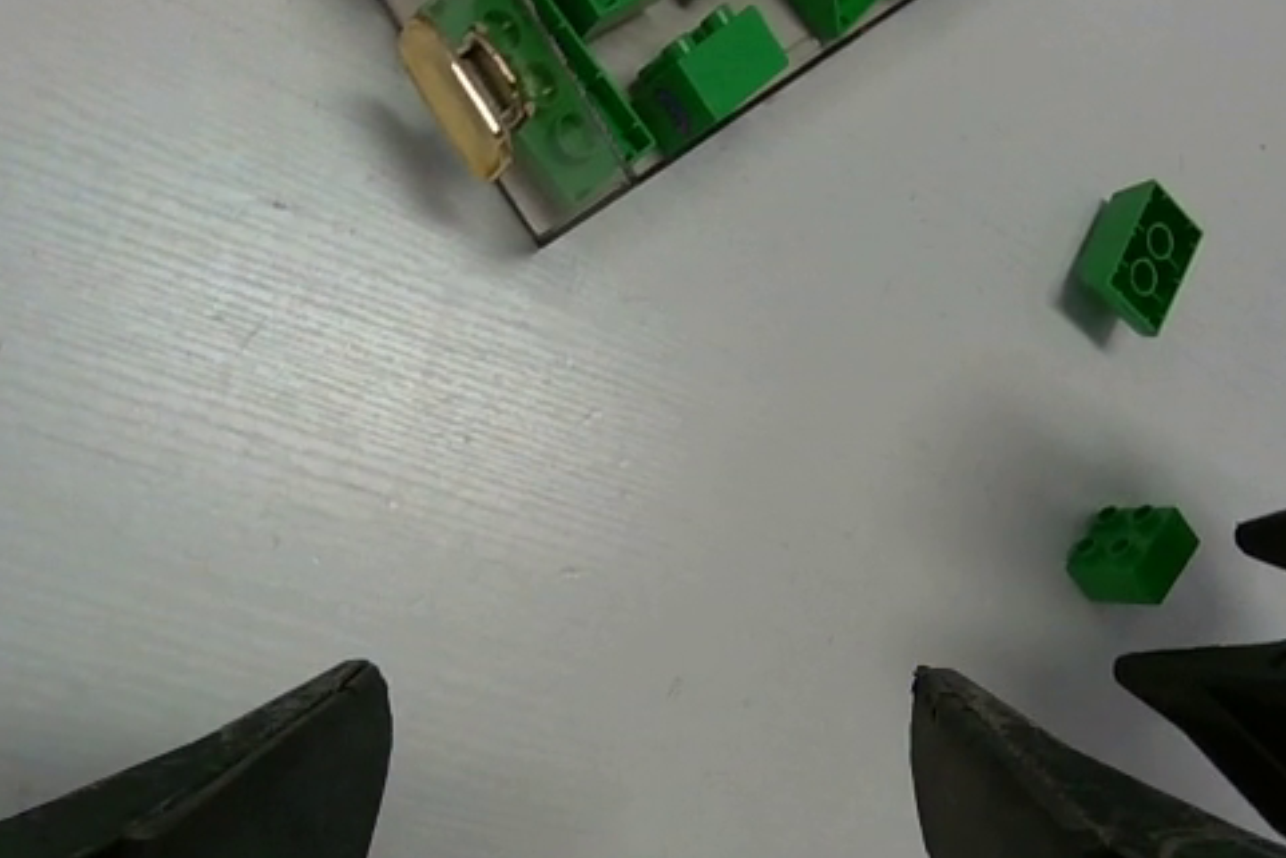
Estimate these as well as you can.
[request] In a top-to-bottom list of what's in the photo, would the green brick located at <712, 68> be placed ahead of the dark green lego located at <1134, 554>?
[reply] yes
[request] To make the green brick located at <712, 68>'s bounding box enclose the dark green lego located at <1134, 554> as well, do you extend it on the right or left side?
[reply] right
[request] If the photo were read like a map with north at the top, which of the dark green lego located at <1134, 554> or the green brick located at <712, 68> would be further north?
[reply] the green brick
